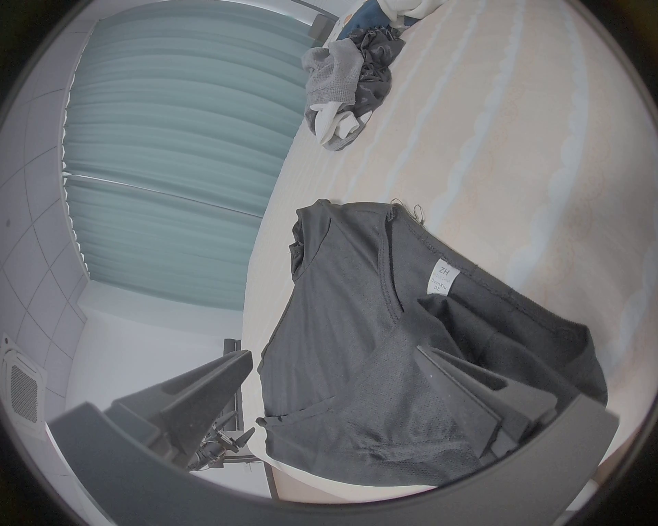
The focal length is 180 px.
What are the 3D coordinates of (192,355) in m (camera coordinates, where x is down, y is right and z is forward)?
(1.185, -1.756, 1.792)

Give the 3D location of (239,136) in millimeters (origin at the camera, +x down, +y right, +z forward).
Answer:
(-974, -686, 1099)

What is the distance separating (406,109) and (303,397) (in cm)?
44.4

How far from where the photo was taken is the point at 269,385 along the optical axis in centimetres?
40.5

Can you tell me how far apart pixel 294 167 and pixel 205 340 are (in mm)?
2451

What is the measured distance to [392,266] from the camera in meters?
0.161

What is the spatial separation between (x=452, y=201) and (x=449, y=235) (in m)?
0.028

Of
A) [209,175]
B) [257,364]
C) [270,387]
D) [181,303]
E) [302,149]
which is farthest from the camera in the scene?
[181,303]

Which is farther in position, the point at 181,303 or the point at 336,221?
the point at 181,303

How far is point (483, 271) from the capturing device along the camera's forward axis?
93mm

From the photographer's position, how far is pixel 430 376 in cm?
7.1

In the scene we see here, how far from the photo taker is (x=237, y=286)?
217.2cm

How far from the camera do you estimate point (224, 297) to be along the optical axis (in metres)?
2.243

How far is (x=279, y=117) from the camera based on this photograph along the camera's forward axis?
108.1 cm

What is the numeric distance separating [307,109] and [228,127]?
1.214 m

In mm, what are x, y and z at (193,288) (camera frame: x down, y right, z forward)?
(331, -1767, 1977)

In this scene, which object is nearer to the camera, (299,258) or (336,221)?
(336,221)

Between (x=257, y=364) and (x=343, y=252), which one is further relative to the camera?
(x=257, y=364)

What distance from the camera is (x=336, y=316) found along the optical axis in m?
0.218

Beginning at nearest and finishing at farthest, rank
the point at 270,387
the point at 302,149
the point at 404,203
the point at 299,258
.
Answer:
the point at 404,203
the point at 299,258
the point at 270,387
the point at 302,149

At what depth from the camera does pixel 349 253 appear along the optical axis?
21.9 cm

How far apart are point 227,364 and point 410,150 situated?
0.782 ft

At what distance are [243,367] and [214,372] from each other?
0.024 metres
